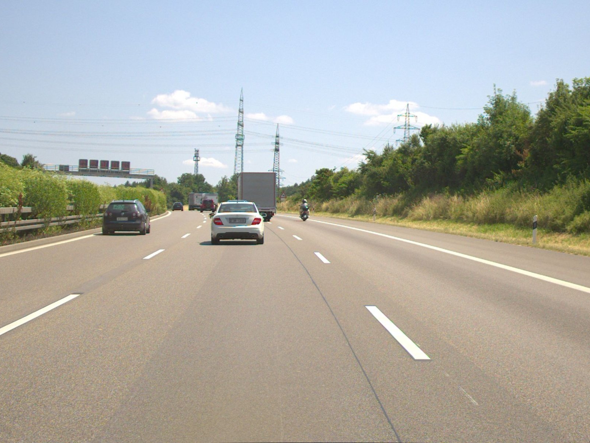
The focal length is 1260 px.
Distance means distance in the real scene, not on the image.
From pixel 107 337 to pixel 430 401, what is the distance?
5242 mm

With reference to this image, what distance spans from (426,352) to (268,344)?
5.38 feet

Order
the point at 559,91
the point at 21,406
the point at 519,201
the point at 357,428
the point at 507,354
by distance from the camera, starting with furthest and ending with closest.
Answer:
the point at 559,91, the point at 519,201, the point at 507,354, the point at 21,406, the point at 357,428

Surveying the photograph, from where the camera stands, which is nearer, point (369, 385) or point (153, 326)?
point (369, 385)

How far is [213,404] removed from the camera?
30.5 feet

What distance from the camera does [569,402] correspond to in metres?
9.54

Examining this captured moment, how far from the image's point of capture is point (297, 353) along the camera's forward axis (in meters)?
12.3

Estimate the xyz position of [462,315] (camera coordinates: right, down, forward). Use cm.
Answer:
(221, 123, 1669)

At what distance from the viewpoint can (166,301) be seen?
60.0ft

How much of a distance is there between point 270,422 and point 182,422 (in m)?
0.60

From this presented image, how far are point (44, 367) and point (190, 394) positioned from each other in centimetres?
197

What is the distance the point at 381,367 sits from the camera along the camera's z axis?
1152cm

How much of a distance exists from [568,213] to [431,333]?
3983 cm

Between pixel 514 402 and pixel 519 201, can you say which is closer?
pixel 514 402

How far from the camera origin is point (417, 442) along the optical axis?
26.0ft

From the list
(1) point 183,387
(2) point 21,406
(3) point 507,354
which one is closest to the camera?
(2) point 21,406

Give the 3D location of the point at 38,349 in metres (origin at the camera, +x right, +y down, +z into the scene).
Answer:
(-2.56, 1.27, 12.67)

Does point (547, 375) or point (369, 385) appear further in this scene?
point (547, 375)

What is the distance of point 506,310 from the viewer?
57.2 feet

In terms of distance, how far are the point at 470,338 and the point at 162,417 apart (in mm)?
5794

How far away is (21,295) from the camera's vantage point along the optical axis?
63.8 feet

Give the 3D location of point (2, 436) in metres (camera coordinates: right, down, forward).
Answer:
(-1.87, 1.36, 8.11)

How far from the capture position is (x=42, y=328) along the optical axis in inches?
577
